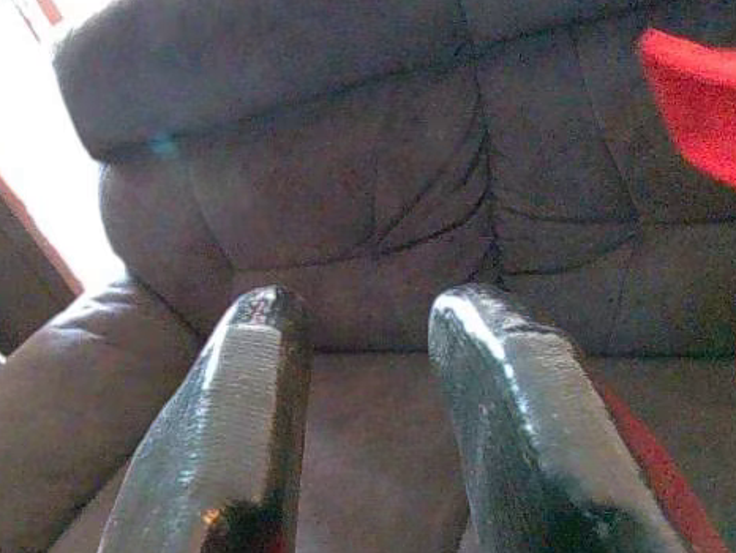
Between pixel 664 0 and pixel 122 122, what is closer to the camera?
pixel 664 0

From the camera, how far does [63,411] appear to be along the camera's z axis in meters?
0.81

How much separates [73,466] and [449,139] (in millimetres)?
608

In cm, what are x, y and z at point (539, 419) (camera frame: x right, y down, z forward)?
(1.7, 1.4, 6.3)

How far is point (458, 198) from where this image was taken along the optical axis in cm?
65.8

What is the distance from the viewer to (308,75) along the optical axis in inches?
27.05

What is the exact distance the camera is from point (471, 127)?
2.059ft

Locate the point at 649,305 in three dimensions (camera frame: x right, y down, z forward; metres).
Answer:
(0.250, 0.026, 0.573)

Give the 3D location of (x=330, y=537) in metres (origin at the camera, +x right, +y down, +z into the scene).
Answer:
(-0.030, 0.219, 0.534)

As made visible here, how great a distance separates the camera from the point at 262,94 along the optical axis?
0.73 metres

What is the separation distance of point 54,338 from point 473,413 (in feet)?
3.02

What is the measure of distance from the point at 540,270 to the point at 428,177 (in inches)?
5.77

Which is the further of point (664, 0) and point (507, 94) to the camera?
point (507, 94)

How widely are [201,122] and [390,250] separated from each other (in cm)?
30.1

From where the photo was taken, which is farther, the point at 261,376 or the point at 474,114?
the point at 474,114

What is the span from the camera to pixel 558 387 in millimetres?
66

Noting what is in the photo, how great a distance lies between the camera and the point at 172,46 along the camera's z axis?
29.32 inches

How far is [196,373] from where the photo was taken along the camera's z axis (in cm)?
7.0

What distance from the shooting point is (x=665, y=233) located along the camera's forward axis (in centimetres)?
55.5

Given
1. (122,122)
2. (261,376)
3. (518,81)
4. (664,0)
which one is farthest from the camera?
(122,122)

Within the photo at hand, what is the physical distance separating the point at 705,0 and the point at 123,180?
74.3 cm

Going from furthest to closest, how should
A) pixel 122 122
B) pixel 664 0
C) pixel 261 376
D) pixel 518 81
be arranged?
pixel 122 122 > pixel 518 81 > pixel 664 0 > pixel 261 376

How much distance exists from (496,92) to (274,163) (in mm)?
279
